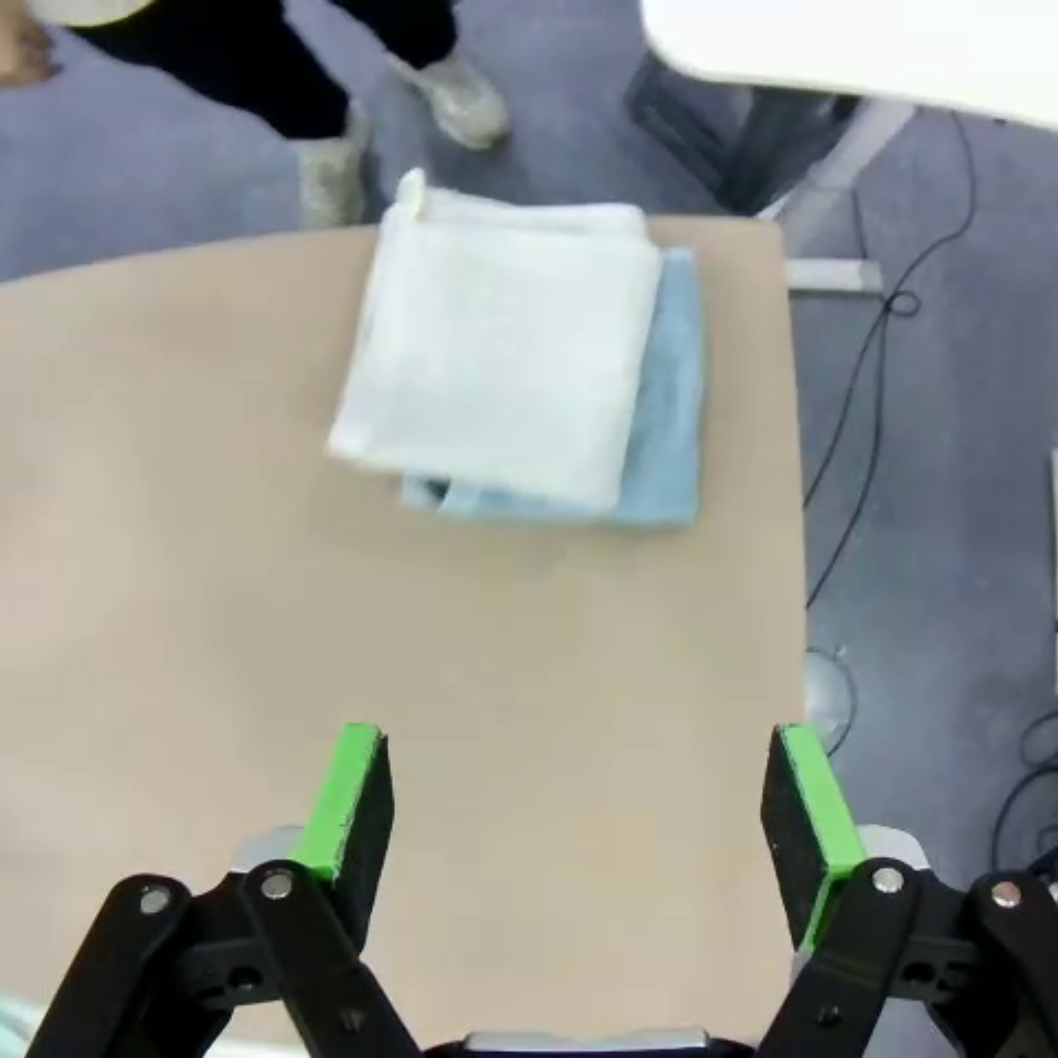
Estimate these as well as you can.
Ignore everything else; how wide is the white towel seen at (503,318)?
about 6.7 inches
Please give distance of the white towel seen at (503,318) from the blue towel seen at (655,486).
about 5.3 inches
